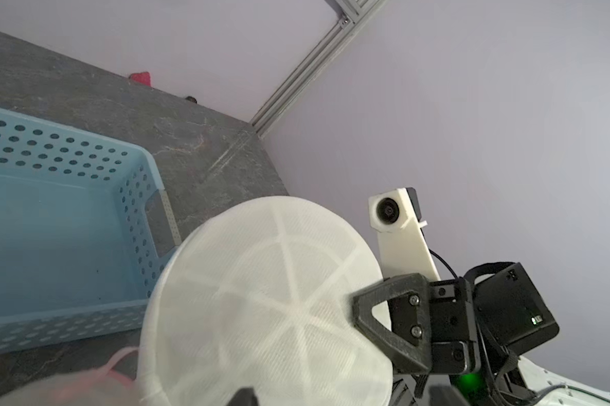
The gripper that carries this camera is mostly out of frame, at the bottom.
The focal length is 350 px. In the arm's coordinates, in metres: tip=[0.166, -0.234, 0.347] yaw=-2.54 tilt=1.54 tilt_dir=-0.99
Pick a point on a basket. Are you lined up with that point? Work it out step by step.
Basket: at (1, 254)
Going straight down, the gripper lands: below the image
Gap right in the image ≈ -0.152 m
Gap up in the image ≈ 0.219 m
Image right, in the arm's axes = (cos(yaw), sin(yaw)) = (cos(-2.54), sin(-2.54)) = (-0.824, -0.566)
Image up, in the arm's axes = (-sin(yaw), cos(yaw)) = (0.566, -0.824)
Move = gap right · image right + gap up · image up = -0.152 · (-0.824, -0.566) + 0.219 · (0.566, -0.824) = (0.249, -0.094) m
New position = tip + move = (0.166, -0.234) + (0.249, -0.094) = (0.415, -0.328) m
Distance to move = √(0.249² + (-0.094)²) = 0.266 m
Lined up (within 0.02 m)? 0.266 ≥ 0.02, so no
